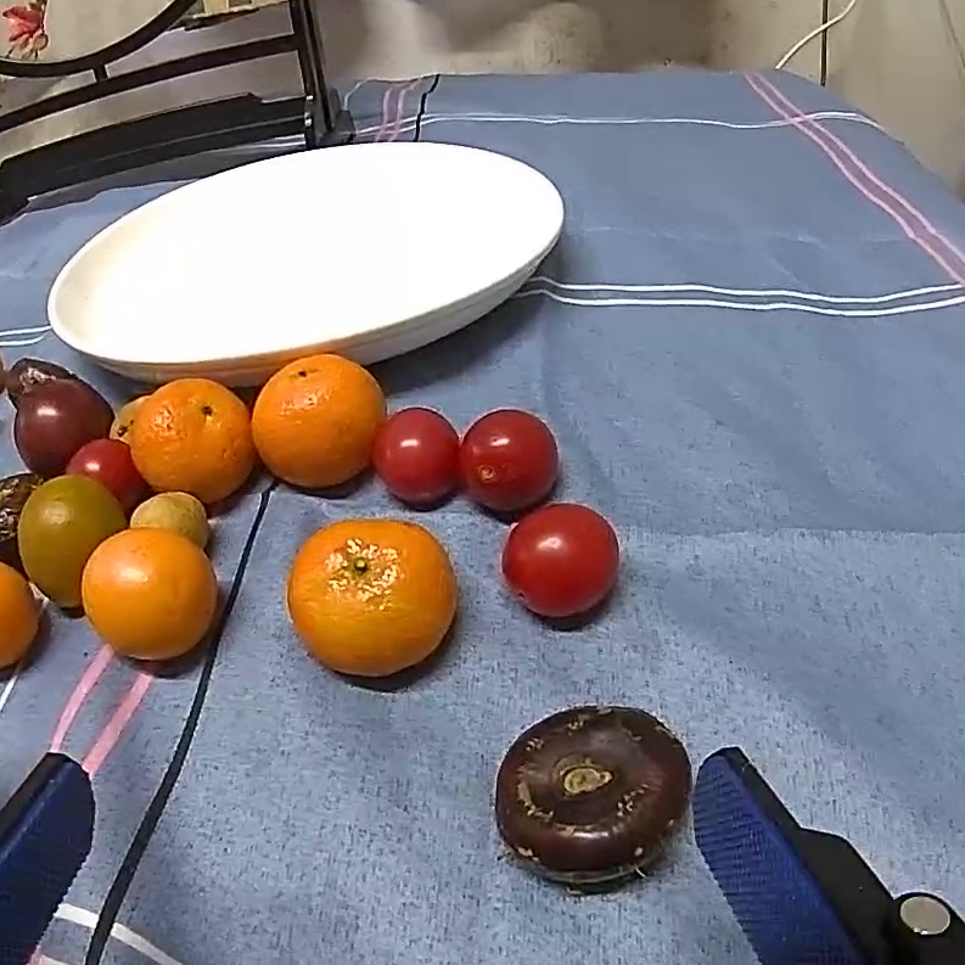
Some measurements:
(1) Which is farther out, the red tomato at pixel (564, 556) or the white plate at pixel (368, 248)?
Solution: The white plate
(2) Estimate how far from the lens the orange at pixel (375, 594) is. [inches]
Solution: 7.1 in
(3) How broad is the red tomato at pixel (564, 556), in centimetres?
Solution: 3.1 cm
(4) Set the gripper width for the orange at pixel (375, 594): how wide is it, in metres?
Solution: 0.043 m
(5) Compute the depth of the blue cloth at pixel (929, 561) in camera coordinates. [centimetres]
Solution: 18.2 cm
